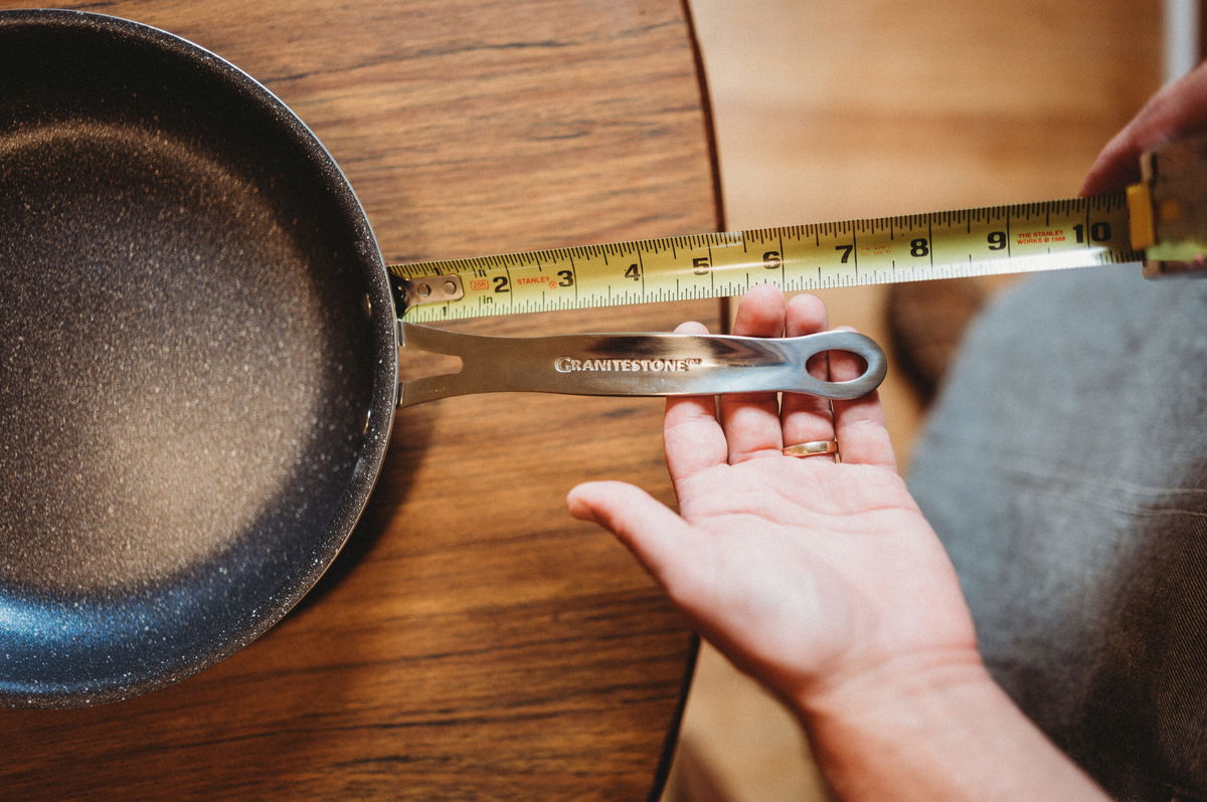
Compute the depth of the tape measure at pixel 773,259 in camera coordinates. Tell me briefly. About 337mm from the camera.
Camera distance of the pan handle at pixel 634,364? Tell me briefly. Roughly 311mm.
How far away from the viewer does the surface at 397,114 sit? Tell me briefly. It's 326mm away.
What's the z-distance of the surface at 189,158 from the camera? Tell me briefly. Around 335mm.
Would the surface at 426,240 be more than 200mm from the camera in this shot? yes
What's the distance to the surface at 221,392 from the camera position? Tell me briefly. I'd say 329mm.
